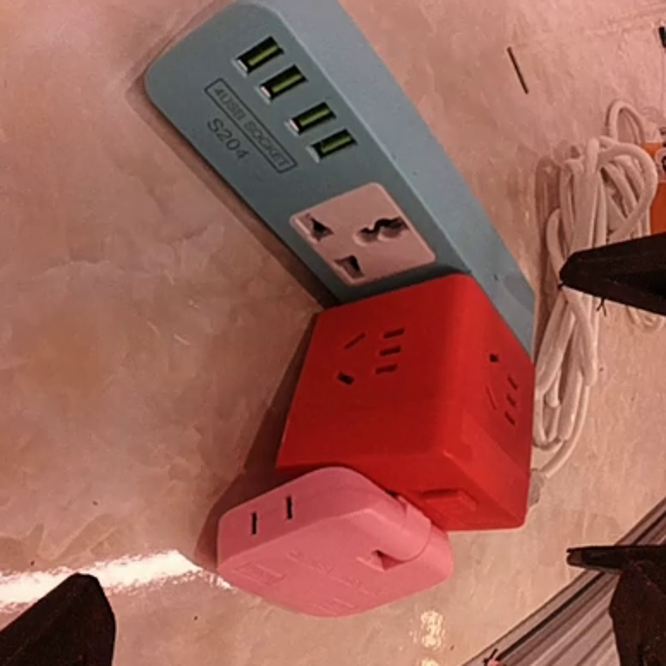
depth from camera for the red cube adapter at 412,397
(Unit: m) 0.161 metres.
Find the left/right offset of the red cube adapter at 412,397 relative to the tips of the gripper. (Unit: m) 0.015 metres right.
